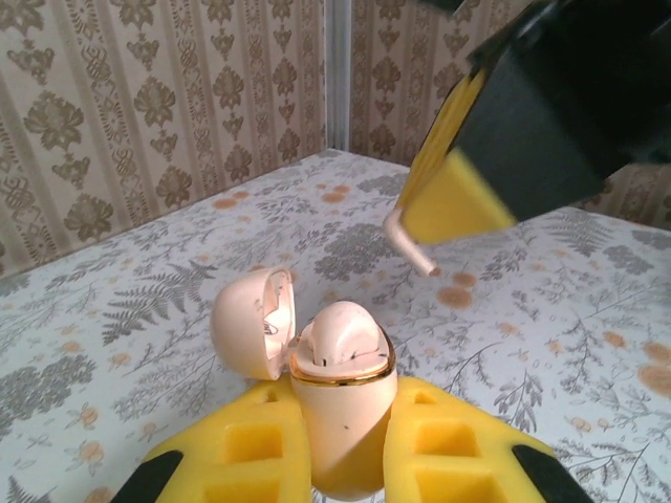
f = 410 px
Depth of pixel (526, 134) from the viewer in cm?
13.5 cm
I'd like the distance from the camera to pixel (19, 123). In cm, please.
48.8 cm
If I'm looking through this camera, how far away is pixel (27, 276) in cm?
50.1 cm
How far apart, point to point, are pixel (70, 454) and pixel (27, 276) in cm?
29.5 cm
How far from the camera would you say pixel (387, 230) is in cm?
16.3 cm
please estimate depth for pixel (622, 279)
In cm, please.
50.1 cm
Less than 70 cm from the camera: is that where pixel (69, 65) is?
Yes
